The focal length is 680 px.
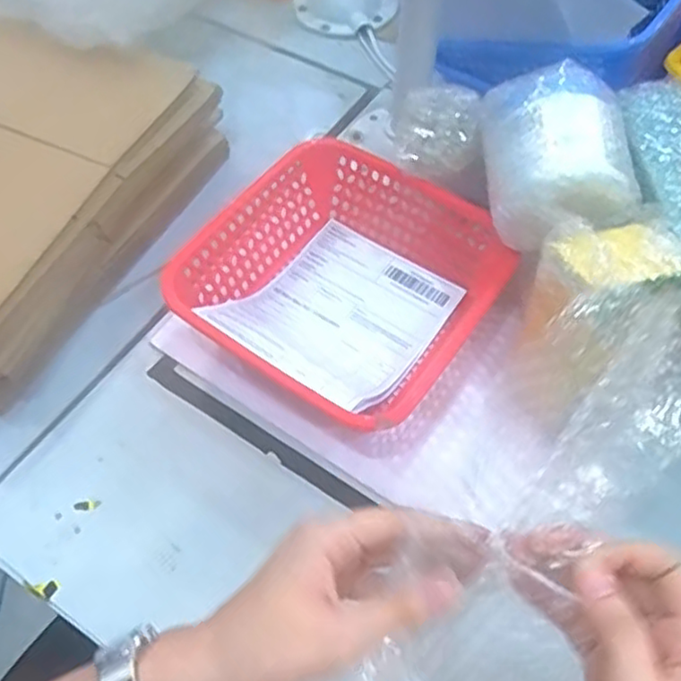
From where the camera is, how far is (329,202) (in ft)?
2.111

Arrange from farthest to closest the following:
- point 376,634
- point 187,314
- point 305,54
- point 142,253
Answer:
point 305,54 → point 142,253 → point 187,314 → point 376,634

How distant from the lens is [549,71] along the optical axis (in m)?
0.503

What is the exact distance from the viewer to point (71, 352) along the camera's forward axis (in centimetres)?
58.4

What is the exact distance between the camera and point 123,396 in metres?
0.559

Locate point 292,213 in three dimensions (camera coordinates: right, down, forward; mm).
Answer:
(-44, -116, 627)

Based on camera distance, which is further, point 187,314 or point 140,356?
point 140,356

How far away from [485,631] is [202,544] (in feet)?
0.679

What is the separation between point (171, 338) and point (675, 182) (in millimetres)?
421

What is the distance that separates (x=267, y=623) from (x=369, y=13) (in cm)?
75.5

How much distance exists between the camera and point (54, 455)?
0.533 metres

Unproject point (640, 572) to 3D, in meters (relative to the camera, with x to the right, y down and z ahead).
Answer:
(0.126, 0.097, 0.287)

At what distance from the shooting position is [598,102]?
19.53 inches

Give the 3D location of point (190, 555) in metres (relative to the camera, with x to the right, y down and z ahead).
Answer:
(-0.109, 0.156, 0.499)

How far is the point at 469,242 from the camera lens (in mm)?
591

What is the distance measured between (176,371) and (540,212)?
12.57 inches

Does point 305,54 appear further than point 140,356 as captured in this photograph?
Yes

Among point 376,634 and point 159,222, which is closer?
point 376,634

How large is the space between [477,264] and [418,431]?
157mm

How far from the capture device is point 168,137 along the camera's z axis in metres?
0.613

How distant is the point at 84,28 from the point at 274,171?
245 millimetres

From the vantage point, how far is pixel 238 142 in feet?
2.372

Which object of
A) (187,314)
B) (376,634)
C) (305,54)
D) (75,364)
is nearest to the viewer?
(376,634)
